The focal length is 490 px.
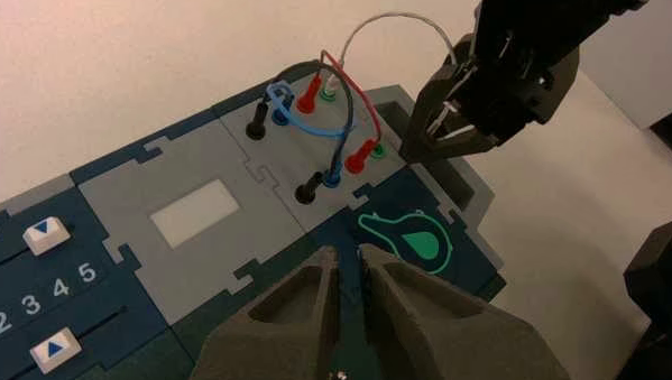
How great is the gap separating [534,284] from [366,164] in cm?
22.4

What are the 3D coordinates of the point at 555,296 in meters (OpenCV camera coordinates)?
(0.205, 0.100, 0.464)

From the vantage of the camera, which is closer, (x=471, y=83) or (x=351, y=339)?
(x=471, y=83)

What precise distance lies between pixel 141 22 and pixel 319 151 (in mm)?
236

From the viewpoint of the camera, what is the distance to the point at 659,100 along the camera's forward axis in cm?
58.9

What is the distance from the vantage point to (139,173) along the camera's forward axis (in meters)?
0.293

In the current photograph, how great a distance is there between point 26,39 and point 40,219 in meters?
0.221

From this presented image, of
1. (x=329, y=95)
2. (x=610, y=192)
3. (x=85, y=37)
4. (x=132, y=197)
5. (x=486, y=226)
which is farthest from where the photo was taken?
(x=610, y=192)

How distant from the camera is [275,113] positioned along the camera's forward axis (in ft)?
1.103

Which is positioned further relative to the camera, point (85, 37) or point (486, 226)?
point (486, 226)

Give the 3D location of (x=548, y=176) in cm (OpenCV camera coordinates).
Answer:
(22.6, -1.5, 52.8)

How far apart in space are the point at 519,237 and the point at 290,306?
0.428 metres

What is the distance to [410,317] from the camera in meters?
0.093

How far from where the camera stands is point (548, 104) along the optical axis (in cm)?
24.9

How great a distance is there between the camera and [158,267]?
27.3 cm

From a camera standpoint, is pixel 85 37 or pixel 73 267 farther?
pixel 85 37

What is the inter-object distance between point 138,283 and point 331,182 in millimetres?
137

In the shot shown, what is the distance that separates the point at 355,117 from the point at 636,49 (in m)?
0.412

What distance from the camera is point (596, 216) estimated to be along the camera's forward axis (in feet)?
1.723

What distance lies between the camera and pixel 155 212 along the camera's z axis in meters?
0.286

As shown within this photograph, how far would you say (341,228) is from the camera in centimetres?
32.2

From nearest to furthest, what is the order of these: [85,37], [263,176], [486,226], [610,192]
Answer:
1. [263,176]
2. [85,37]
3. [486,226]
4. [610,192]

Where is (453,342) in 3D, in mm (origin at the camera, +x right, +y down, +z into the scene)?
(19, 25, 82)
